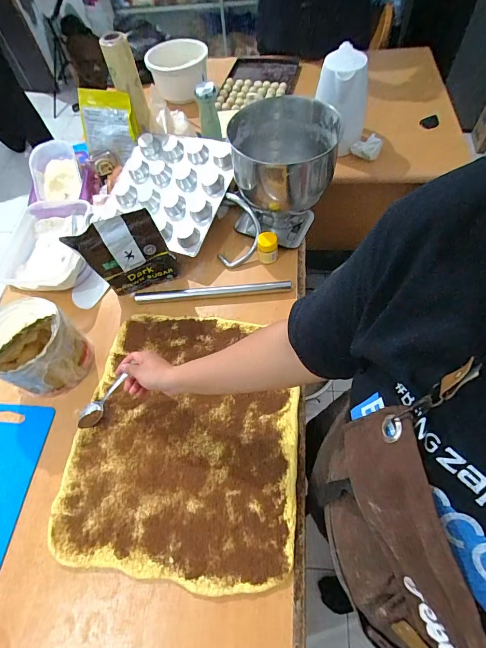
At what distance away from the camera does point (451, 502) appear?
0.217 meters

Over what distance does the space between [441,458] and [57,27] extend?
2.859 meters

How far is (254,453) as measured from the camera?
0.592 m

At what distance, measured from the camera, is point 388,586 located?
324 mm

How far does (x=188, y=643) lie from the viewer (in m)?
0.484

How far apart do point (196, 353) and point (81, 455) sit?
0.274 m

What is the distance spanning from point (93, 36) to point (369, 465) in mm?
2897

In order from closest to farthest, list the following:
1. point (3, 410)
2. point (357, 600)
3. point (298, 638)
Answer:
1. point (357, 600)
2. point (298, 638)
3. point (3, 410)

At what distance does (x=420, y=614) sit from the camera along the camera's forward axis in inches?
10.53

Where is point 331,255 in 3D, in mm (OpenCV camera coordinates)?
(380, -295, 1476)

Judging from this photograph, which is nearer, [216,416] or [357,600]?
[357,600]

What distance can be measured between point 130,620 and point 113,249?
601mm

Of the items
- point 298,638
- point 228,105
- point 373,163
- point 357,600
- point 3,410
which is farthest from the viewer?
point 228,105

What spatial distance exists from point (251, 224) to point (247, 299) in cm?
20.2

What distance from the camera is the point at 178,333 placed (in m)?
0.717

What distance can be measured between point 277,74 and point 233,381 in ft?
4.086

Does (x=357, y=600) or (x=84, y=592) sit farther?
(x=84, y=592)

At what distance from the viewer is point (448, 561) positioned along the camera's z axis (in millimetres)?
190

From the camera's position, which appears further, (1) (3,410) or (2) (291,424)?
(1) (3,410)

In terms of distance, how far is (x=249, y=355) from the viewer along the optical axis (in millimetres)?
484

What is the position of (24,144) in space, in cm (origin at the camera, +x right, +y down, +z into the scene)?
(-122.2, -100.2, 192.1)

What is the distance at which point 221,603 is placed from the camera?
0.501 metres

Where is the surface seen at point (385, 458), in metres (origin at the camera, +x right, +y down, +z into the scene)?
(0.099, 0.094, 0.239)
